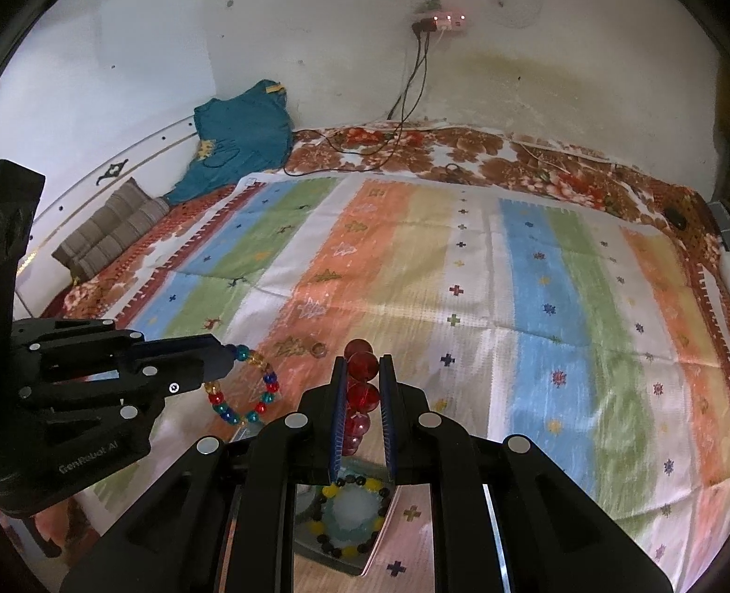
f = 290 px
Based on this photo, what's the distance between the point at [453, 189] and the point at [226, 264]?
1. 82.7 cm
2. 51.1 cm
2
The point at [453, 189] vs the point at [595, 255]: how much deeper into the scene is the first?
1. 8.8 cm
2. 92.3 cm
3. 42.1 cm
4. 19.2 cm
4
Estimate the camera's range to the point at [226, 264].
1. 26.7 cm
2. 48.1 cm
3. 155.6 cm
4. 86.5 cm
2
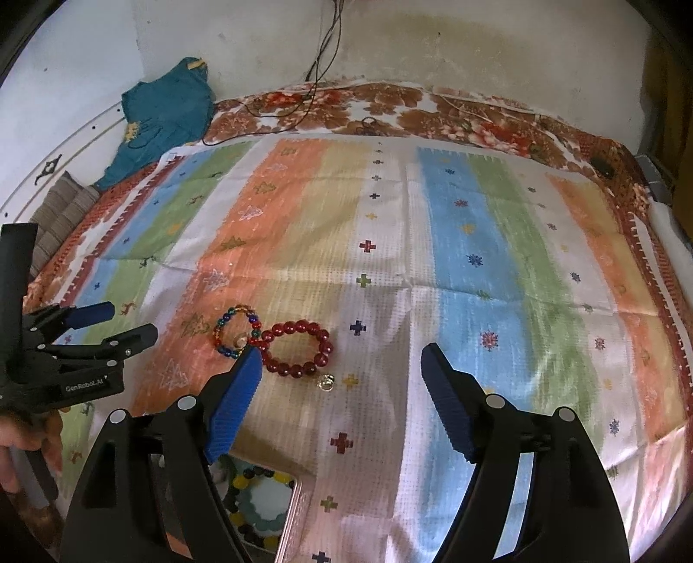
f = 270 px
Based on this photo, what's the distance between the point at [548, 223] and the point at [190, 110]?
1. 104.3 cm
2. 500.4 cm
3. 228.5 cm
1
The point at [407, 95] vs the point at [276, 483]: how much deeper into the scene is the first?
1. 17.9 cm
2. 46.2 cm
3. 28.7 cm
2
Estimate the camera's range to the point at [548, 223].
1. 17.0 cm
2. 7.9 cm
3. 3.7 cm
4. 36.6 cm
4
